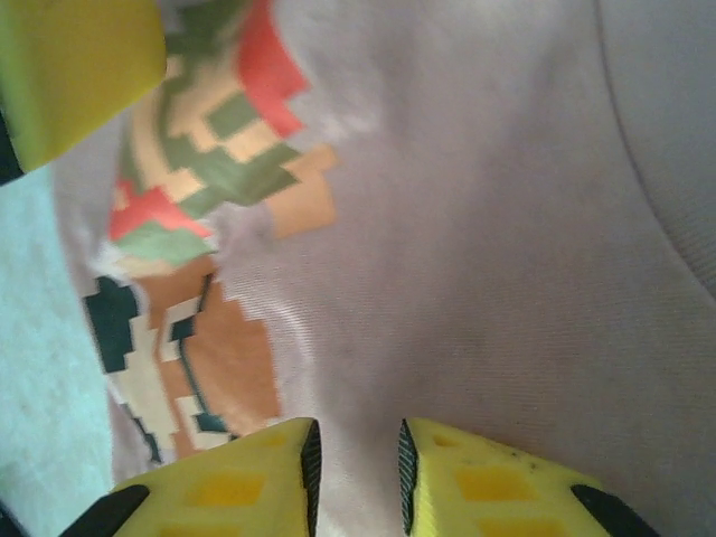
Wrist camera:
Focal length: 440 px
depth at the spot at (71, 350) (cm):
25.1
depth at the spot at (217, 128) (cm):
10.6
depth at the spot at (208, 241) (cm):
13.7
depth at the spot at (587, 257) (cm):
7.9
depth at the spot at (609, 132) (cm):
7.7
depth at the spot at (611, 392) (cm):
7.8
